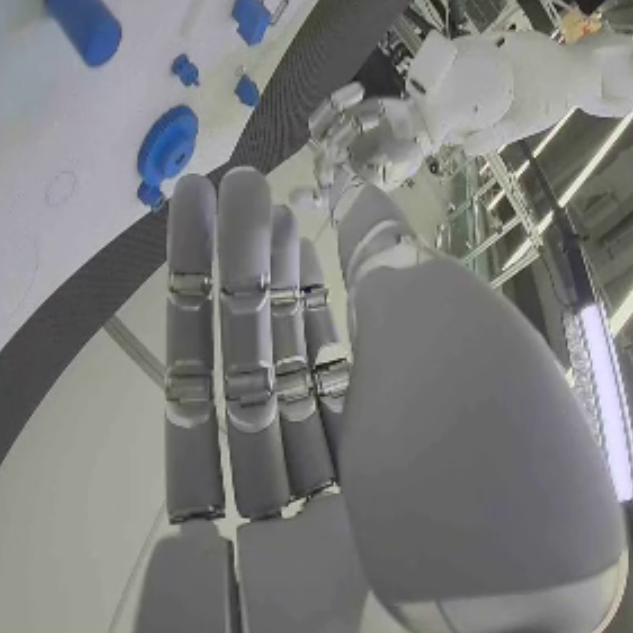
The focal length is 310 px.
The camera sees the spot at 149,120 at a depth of 207 millimetres.
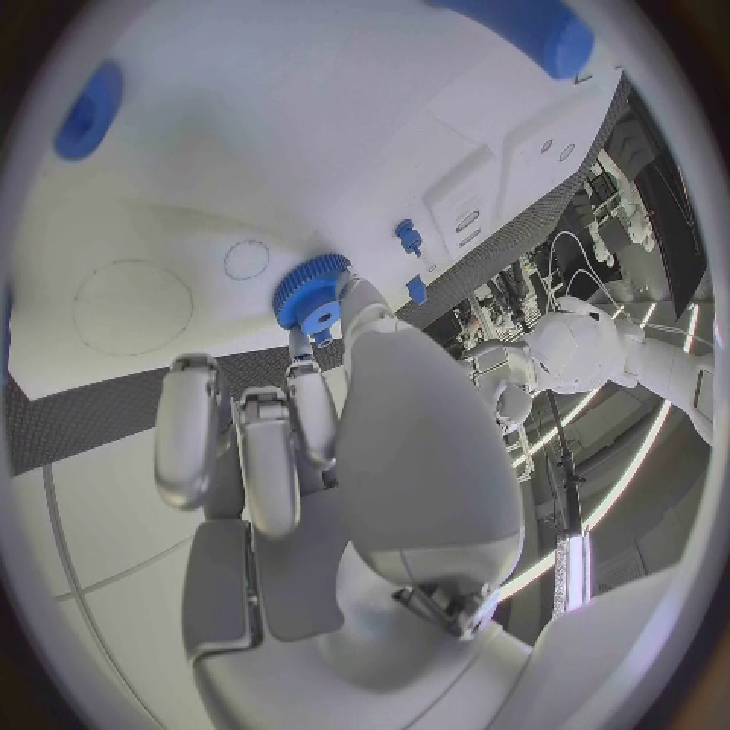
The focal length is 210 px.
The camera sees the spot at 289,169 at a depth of 62 millimetres.
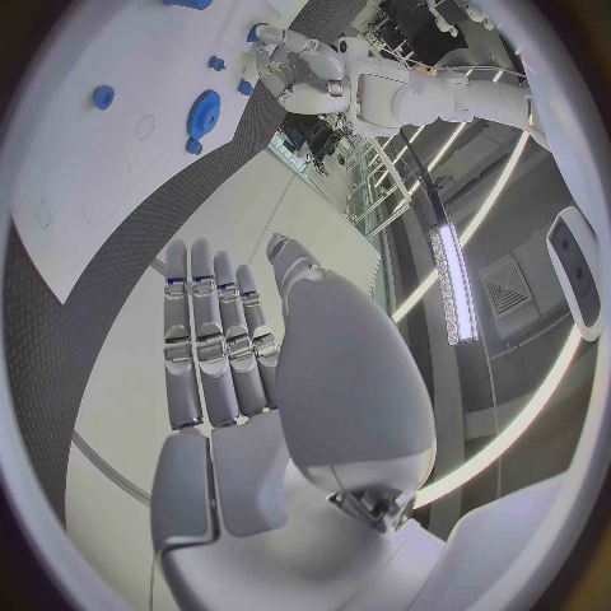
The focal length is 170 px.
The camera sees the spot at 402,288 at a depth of 2588 millimetres.
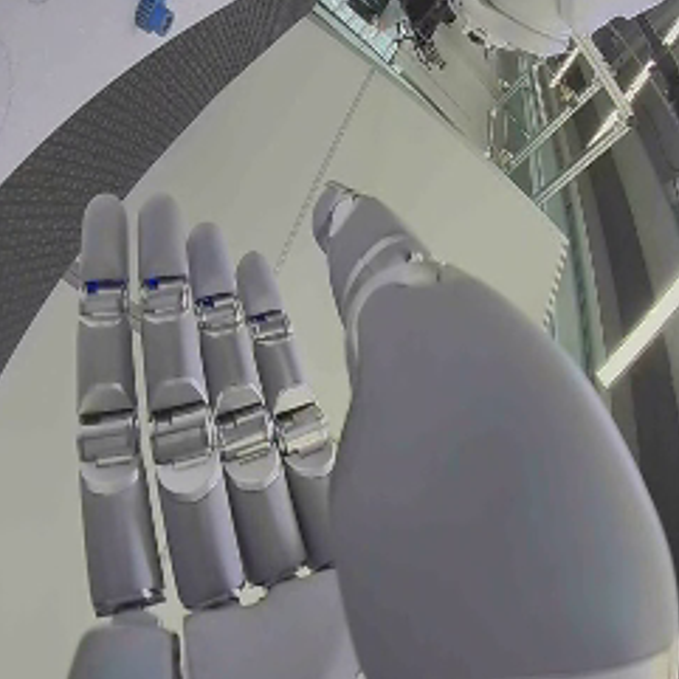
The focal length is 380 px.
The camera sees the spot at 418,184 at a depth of 1333 millimetres.
